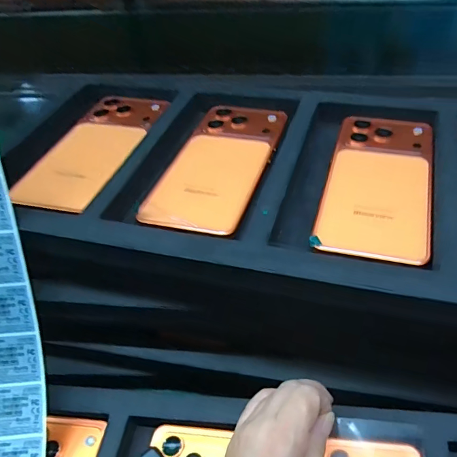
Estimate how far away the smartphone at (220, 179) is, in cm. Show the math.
Edge pixels: (136, 220), (285, 114)
Physical size across the line of sight ≈ 14.6 cm
Size in pixels = sqrt((285 - 136)^2 + (220 - 114)^2) = 183 px
Focal length ≈ 410 px
Depth = focal length * physical size / size in pixels = 410 * 14.6 / 183 = 32.7 cm
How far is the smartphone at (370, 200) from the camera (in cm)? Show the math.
Edge pixels: (370, 118), (370, 259)
Physical size across the line of sight ≈ 10.5 cm
Size in pixels = 259 - 118 = 141 px
Depth = focal length * physical size / size in pixels = 410 * 10.5 / 141 = 30.5 cm
